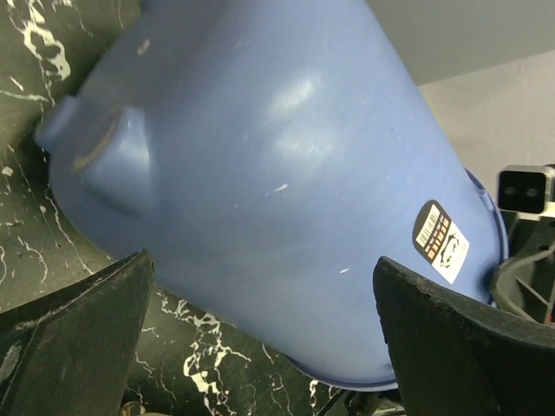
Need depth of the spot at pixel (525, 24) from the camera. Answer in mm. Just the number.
352

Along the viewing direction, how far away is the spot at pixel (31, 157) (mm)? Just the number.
277

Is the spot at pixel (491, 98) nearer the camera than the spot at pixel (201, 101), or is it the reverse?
spot at pixel (201, 101)

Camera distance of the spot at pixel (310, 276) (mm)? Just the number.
192

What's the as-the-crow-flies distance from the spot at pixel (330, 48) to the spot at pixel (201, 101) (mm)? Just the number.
62

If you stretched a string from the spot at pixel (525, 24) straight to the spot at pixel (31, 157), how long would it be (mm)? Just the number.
442

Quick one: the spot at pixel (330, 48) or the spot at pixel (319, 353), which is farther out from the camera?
spot at pixel (319, 353)

